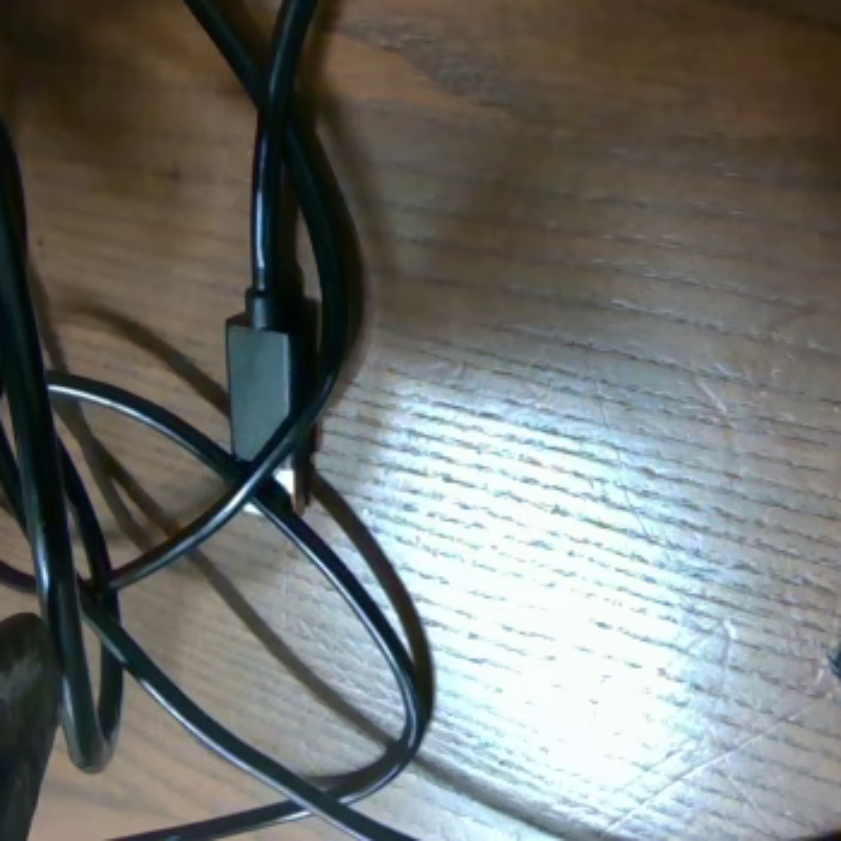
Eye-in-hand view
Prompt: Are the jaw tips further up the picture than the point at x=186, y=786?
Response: Yes

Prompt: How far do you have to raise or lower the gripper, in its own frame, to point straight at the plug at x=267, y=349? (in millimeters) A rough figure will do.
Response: 24 mm up

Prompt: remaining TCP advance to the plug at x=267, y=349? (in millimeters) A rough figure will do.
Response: ~54 mm

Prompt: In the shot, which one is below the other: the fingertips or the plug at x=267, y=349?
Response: The fingertips

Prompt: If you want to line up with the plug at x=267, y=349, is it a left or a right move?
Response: Left

